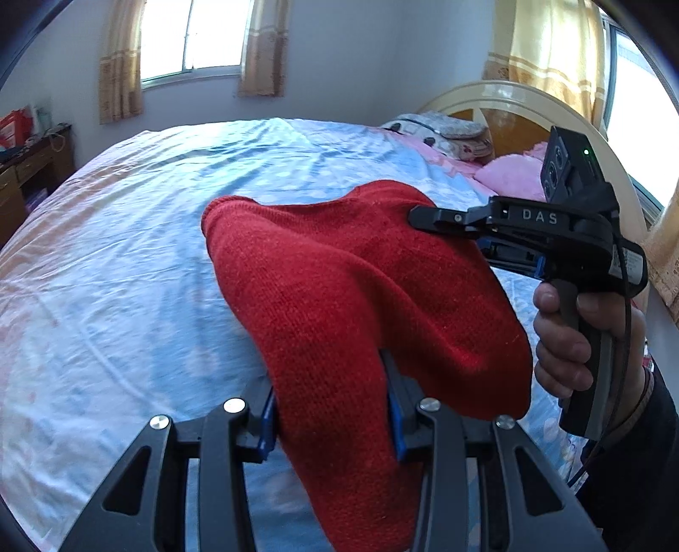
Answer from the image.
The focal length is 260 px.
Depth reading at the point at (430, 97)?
I'd say 53.1 inches.
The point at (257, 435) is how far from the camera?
It's about 2.7 inches away.
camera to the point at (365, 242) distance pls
The depth is 6.7 inches.
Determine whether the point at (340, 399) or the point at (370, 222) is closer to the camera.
The point at (340, 399) is closer.
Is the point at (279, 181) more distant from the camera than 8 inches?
Yes.
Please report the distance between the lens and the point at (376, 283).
Looks like 5.2 inches.
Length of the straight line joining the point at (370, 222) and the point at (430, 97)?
They're about 73.3 inches apart.
